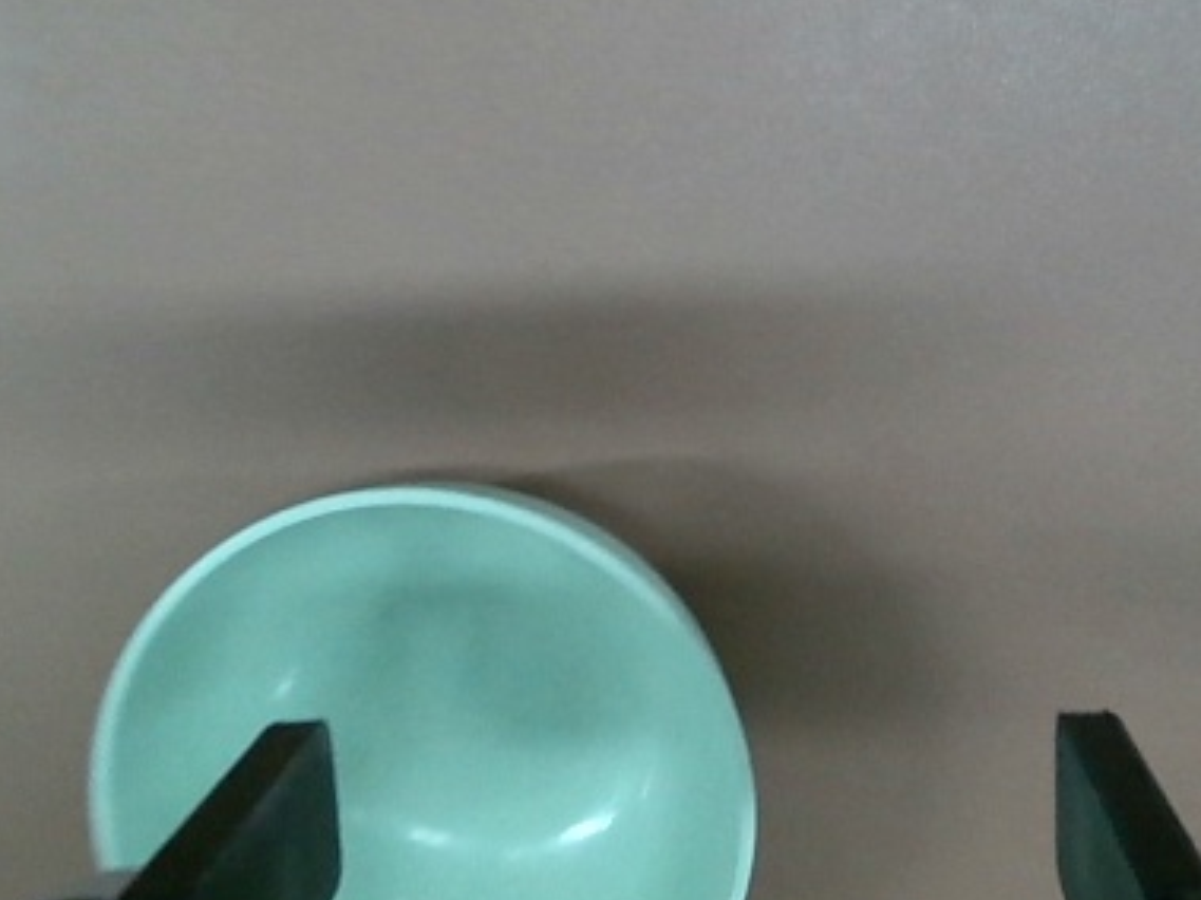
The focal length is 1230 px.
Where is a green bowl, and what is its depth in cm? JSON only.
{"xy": [543, 771], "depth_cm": 29.2}
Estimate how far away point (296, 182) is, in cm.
28.1
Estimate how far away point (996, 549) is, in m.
0.28
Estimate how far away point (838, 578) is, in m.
0.29
